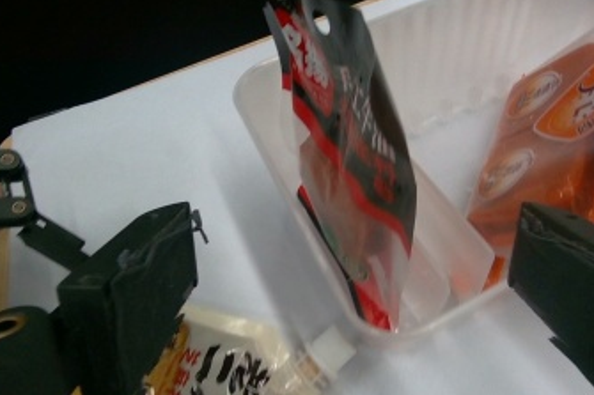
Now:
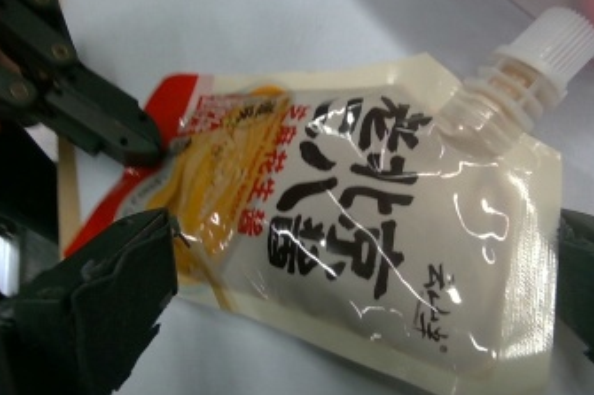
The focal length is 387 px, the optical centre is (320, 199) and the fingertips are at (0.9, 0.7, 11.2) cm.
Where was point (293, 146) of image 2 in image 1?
[187, 388]
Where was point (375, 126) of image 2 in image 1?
[238, 379]
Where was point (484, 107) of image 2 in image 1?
[295, 379]
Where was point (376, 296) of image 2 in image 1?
out of view
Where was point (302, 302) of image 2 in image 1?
out of view
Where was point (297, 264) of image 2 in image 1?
out of view
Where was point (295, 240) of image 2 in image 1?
out of view
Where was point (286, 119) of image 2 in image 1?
[183, 361]
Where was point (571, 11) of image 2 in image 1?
[338, 334]
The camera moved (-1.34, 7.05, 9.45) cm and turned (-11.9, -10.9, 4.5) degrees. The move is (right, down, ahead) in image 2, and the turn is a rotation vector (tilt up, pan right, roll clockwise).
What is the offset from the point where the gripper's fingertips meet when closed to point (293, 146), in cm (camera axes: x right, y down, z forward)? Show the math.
In image 1: (187, 388)
Lens distortion: small
Without the rotation = (187, 388) rotated by (11.9, 10.9, -4.5) degrees = (282, 297)
Shift in y = 297 - 146 = 151 px
Pixels from centre = 297 - 199 = 98 px
Depth = (focal length * move down - pixels from centre * move ahead) / shift = (387 * 7.05 - 98 * 9.45) / 151 = (2728.35 - 926.1) / 151 = 1802.25 / 151 = 11.9 cm
Right of the camera = (x - centre x) * depth / focal length = (293 - 320) * 11.9 / 387 = -0.8 cm
Down from the camera = (y - centre y) * depth / focal length = (146 - 199) * 11.9 / 387 = -1.6 cm
Offset = (right, down, depth) - fingertips = (-0.8, -1.6, 11.9) - (0.9, 0.7, 11.2) = (-1.7, -2.3, 0.7) cm
Would the fingertips close on that exact spot? no
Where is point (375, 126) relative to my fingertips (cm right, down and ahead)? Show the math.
In image 1: (238, 379)
Lens distortion: small
Without the rotation = (238, 379) rotated by (11.9, 10.9, -4.5) degrees = (326, 289)
Shift in y = 289 - 126 = 163 px
Pixels from centre = 289 - 199 = 90 px
Depth = (focal length * move down - pixels from centre * move ahead) / shift = (387 * 7.05 - 90 * 9.45) / 163 = (2728.35 - 850.5) / 163 = 1877.85 / 163 = 11.5 cm
Right of the camera = (x - centre x) * depth / focal length = (375 - 320) * 11.5 / 387 = 1.6 cm
Down from the camera = (y - centre y) * depth / focal length = (126 - 199) * 11.5 / 387 = -2.2 cm
Offset = (right, down, depth) - fingertips = (1.6, -2.2, 11.5) - (0.9, 0.7, 11.2) = (0.7, -2.9, 0.3) cm
Would the fingertips close on that exact spot? no
